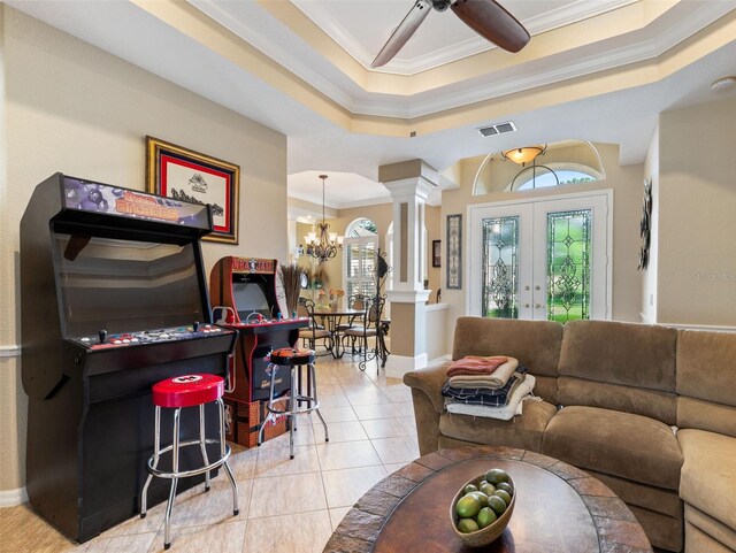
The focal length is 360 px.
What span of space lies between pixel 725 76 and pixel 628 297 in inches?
109

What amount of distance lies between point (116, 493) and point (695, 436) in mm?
3128

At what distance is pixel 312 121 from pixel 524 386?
2.96 m

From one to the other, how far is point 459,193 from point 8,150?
207 inches

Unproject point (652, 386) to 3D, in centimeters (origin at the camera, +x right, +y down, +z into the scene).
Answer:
(175, 68, 222)

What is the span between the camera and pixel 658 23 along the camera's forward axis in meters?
2.55

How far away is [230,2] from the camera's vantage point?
237 cm

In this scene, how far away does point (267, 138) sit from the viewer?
369 cm

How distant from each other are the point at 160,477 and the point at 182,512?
0.29m

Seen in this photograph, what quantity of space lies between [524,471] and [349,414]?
2339 mm

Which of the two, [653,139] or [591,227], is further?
[591,227]

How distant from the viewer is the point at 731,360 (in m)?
2.03

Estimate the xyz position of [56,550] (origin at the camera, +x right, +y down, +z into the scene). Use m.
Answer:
(-1.52, 1.34, 1.77)

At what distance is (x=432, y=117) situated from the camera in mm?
3793

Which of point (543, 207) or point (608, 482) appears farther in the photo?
point (543, 207)

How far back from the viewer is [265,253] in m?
3.69

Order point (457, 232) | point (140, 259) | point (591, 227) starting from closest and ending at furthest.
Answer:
point (140, 259) < point (591, 227) < point (457, 232)

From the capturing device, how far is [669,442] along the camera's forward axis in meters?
1.82

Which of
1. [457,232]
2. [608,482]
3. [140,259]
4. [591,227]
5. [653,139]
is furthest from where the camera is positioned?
[457,232]

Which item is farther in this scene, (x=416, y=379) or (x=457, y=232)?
(x=457, y=232)

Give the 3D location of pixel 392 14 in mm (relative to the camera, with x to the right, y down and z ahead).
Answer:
(192, -2034, 2801)

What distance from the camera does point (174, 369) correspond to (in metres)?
2.27

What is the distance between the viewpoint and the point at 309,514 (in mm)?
2072
